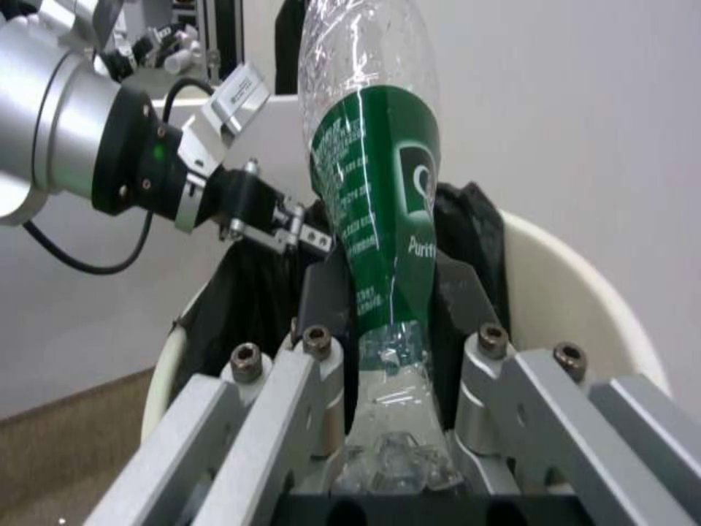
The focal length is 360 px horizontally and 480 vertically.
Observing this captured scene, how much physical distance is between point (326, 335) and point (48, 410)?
2.652 ft

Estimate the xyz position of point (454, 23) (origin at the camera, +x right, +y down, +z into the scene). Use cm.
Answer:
(18.5, -31.4, 62.7)

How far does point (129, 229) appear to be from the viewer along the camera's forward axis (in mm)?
603

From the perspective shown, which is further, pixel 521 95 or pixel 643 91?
pixel 521 95

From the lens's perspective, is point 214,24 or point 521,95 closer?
point 521,95

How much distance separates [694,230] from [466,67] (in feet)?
1.211

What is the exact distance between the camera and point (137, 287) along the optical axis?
64.9 cm

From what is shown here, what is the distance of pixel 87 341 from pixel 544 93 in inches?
32.19

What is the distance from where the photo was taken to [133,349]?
2.283 ft

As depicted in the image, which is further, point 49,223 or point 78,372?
point 78,372

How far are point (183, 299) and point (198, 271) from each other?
55 mm

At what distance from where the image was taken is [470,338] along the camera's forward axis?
0.090m

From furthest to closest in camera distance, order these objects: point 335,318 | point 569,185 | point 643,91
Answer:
point 569,185 > point 643,91 > point 335,318

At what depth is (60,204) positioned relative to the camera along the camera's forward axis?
1.756 feet

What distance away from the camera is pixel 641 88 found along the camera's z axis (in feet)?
1.340

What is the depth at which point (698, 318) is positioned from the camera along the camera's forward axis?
39.4 centimetres

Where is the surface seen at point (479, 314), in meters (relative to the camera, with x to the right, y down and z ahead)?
(0.035, 0.011, 0.097)

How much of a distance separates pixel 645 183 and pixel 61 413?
95.6cm

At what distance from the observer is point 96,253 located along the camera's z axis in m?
0.591

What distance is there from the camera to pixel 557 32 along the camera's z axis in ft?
1.571

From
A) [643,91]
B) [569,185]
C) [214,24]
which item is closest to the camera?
[643,91]

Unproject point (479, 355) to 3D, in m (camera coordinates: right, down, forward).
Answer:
(0.032, 0.017, 0.087)
